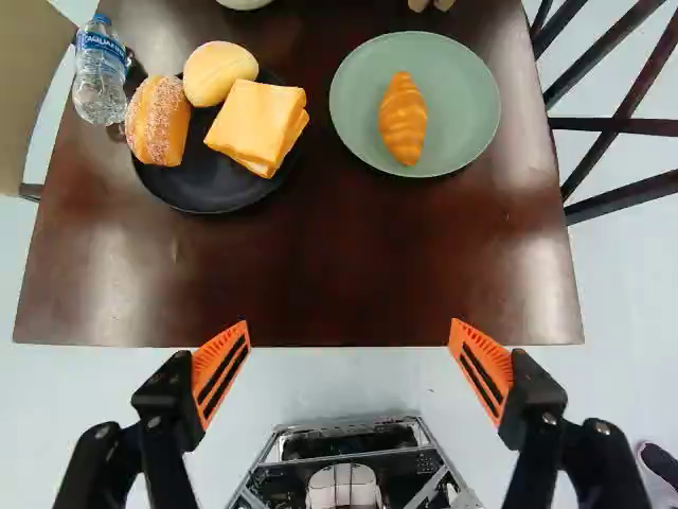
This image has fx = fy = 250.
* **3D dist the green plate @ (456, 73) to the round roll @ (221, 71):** 354 millimetres
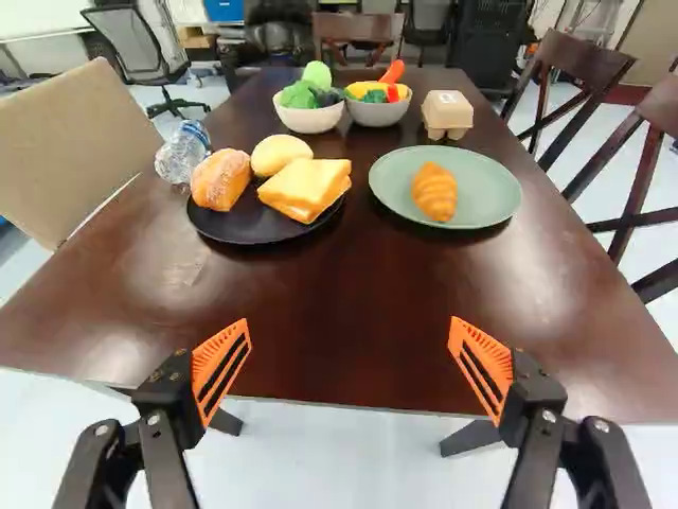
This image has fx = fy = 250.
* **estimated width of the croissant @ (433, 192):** 68 millimetres
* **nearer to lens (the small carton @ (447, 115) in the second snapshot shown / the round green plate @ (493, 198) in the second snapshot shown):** The round green plate
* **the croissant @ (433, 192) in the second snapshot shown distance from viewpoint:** 382 millimetres
